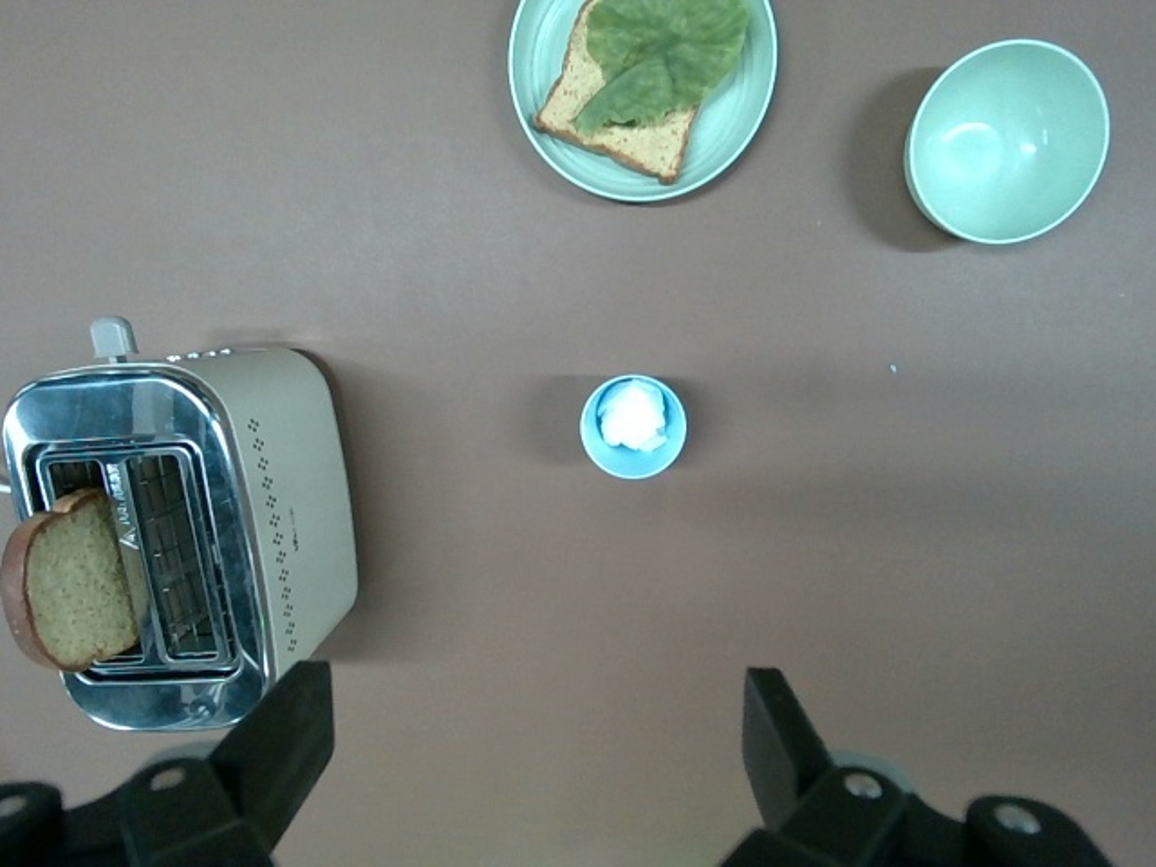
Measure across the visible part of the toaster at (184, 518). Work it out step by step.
Actual span ≈ 25.3 cm
Opposite edges: (157, 360), (221, 725)
Span in pixels = √((221 − 157)² + (725 − 360)²) = 371 px
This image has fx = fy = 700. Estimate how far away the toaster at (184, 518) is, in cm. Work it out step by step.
Distance from the camera = focal length × actual span ÷ span in pixels = 700 × 25.3 ÷ 371 = 47.7 cm
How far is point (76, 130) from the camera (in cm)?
57.1
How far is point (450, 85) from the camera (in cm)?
54.9
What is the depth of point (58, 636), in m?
0.42
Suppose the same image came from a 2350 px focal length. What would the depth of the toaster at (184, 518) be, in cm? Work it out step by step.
Distance from the camera = focal length × actual span ÷ span in pixels = 2350 × 25.3 ÷ 371 = 160.3 cm
